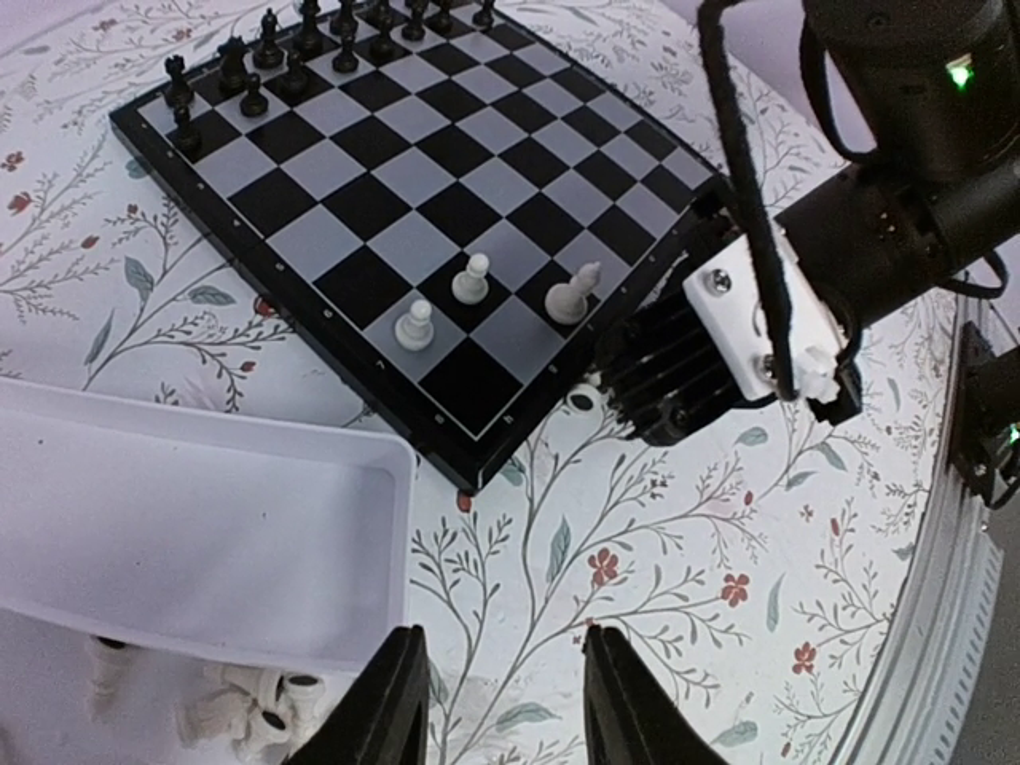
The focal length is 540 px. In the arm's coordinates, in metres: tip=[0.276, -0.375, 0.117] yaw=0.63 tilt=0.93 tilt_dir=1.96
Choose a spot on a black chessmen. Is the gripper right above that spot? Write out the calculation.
Black chessmen: pixel (266, 56)
Going straight down, the gripper lands at: (420, 633)
Gap right in the image ~ -0.117 m
Gap up in the image ~ 0.282 m
Image right, in the arm's axes = (cos(yaw), sin(yaw)) = (cos(0.63), sin(0.63)) = (0.808, 0.589)
Image up, in the arm's axes = (-sin(yaw), cos(yaw)) = (-0.589, 0.808)
Move = gap right * image right + gap up * image up = -0.117 * (0.808, 0.589) + 0.282 * (-0.589, 0.808) = (-0.261, 0.159) m
New position = tip + move = (0.276, -0.375) + (-0.261, 0.159) = (0.015, -0.216) m
Length of the move = sqrt((-0.261)**2 + 0.159**2) = 0.306 m
Lined up (within 0.02 m)? 0.306 >= 0.02, so no
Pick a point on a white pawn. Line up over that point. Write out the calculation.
White pawn: pixel (469, 282)
Going straight down, the gripper lands at: (420, 633)
Gap right in the image ~ 0.010 m
Gap up in the image ~ 0.140 m
Image right, in the arm's axes = (cos(yaw), sin(yaw)) = (cos(0.63), sin(0.63)) = (0.808, 0.589)
Image up, in the arm's axes = (-sin(yaw), cos(yaw)) = (-0.589, 0.808)
Move = gap right * image right + gap up * image up = 0.010 * (0.808, 0.589) + 0.140 * (-0.589, 0.808) = (-0.074, 0.119) m
New position = tip + move = (0.276, -0.375) + (-0.074, 0.119) = (0.202, -0.256) m
Length of the move = sqrt((-0.074)**2 + 0.119**2) = 0.140 m
Lined up already (within 0.02 m)? 0.140 >= 0.02, so no
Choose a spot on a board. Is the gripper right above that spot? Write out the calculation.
Board: pixel (353, 198)
Going straight down, the gripper lands at: (420, 633)
Gap right in the image ~ -0.047 m
Gap up in the image ~ 0.185 m
Image right, in the arm's axes = (cos(yaw), sin(yaw)) = (cos(0.63), sin(0.63)) = (0.808, 0.589)
Image up, in the arm's axes = (-sin(yaw), cos(yaw)) = (-0.589, 0.808)
Move = gap right * image right + gap up * image up = -0.047 * (0.808, 0.589) + 0.185 * (-0.589, 0.808) = (-0.147, 0.122) m
New position = tip + move = (0.276, -0.375) + (-0.147, 0.122) = (0.129, -0.253) m
Length of the move = sqrt((-0.147)**2 + 0.122**2) = 0.191 m
Lined up (within 0.02 m)? 0.191 >= 0.02, so no
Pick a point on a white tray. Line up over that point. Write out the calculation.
White tray: pixel (220, 537)
Going straight down, the gripper lands at: (420, 633)
Gap right in the image ~ -0.079 m
Gap up in the image ~ 0.029 m
Image right, in the arm's axes = (cos(yaw), sin(yaw)) = (cos(0.63), sin(0.63)) = (0.808, 0.589)
Image up, in the arm's axes = (-sin(yaw), cos(yaw)) = (-0.589, 0.808)
Move = gap right * image right + gap up * image up = -0.079 * (0.808, 0.589) + 0.029 * (-0.589, 0.808) = (-0.081, -0.023) m
New position = tip + move = (0.276, -0.375) + (-0.081, -0.023) = (0.195, -0.398) m
Length of the move = sqrt((-0.081)**2 + (-0.023)**2) = 0.084 m
Lined up already (within 0.02 m)? 0.084 >= 0.02, so no
